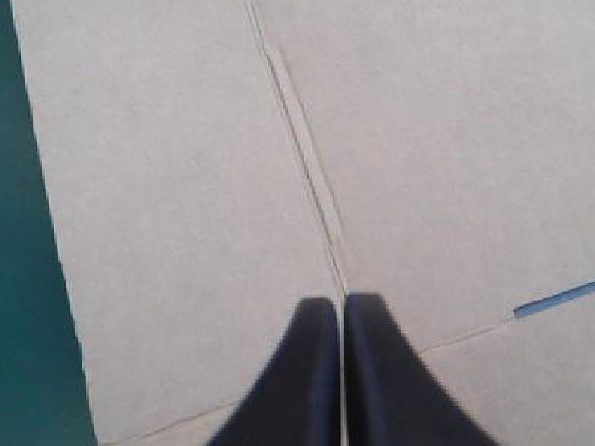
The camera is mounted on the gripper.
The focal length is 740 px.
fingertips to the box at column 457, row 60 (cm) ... 21.0
